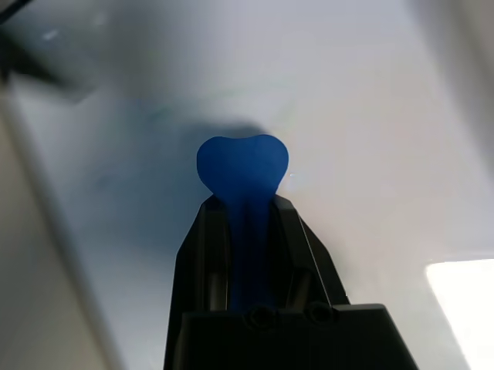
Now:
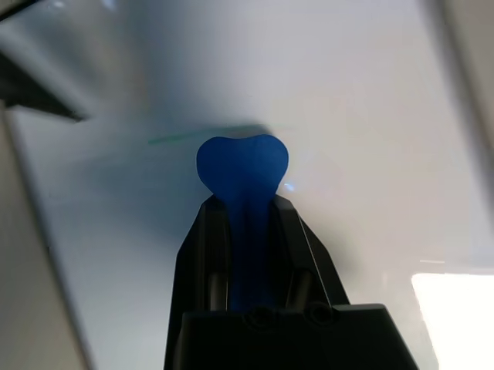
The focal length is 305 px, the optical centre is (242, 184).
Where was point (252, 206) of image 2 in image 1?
moved
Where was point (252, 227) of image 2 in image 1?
moved
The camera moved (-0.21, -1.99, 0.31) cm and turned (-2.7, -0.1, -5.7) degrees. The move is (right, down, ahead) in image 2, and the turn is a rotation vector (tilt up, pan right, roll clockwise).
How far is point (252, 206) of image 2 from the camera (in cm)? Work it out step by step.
Match in image 1: it moved, so can't triangulate
Depth by eye ≈ 12.0 cm
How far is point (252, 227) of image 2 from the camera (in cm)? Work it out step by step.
Match in image 1: it moved, so can't triangulate
Depth by eye ≈ 11.9 cm
